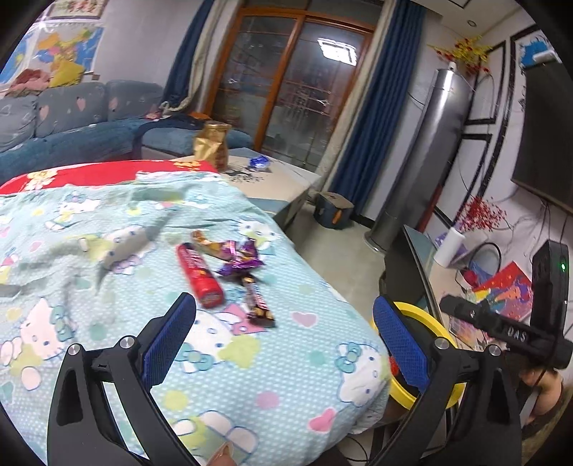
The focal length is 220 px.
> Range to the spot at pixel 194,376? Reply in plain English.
Depth: 0.5 ft.
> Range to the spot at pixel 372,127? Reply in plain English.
Depth: 5.5 ft.
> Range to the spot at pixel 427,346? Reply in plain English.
Depth: 0.2 ft.
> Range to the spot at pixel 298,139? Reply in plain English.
Depth: 7.6 ft.
